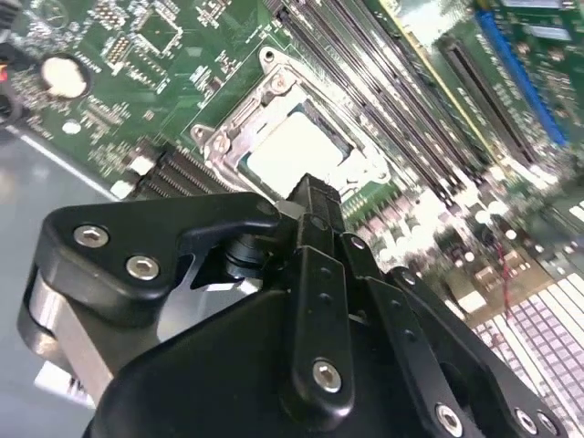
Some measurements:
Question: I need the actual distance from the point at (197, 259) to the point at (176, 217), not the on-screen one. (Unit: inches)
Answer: The distance is about 0.5 inches.

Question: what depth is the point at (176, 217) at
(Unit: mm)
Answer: 90 millimeters.

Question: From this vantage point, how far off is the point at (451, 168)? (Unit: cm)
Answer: 21.7 centimeters, roughly.

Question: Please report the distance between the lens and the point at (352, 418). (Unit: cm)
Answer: Close to 6.4 centimeters.

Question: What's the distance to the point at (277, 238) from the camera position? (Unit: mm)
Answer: About 114 millimeters from the camera.

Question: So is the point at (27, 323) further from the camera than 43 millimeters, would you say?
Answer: Yes

